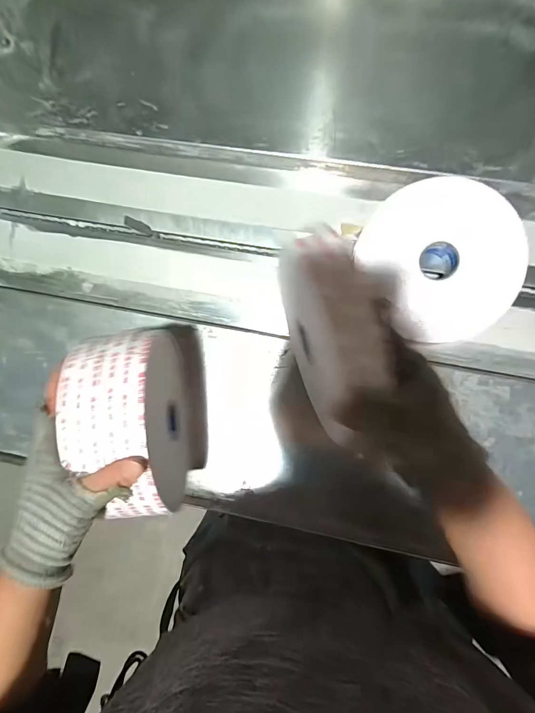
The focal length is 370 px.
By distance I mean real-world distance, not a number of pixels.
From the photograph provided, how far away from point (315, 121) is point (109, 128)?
244 mm

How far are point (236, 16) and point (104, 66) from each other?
0.163 m

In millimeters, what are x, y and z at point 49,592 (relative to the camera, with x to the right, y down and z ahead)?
(-168, 182, 252)

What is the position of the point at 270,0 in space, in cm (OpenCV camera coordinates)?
(0.0, -39.5, 47.1)

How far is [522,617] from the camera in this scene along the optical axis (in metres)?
0.246

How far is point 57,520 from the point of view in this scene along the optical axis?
0.244 m

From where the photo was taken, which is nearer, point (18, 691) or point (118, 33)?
point (18, 691)

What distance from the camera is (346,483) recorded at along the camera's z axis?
0.406 m

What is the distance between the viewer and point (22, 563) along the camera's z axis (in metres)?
0.236

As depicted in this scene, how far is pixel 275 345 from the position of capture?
44.2 cm

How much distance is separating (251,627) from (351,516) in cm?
19.3

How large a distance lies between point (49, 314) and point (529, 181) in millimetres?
557

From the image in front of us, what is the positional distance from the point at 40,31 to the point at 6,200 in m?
0.196

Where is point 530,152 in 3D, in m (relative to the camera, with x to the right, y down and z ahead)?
(0.270, -0.205, 0.437)

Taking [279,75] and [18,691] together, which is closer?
[18,691]

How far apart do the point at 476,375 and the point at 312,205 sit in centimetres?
27.2

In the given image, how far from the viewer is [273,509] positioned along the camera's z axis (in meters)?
0.430

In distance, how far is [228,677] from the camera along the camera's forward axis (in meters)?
0.188

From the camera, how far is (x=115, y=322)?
1.478ft

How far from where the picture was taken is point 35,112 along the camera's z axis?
46.8 cm

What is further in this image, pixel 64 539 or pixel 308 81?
pixel 308 81
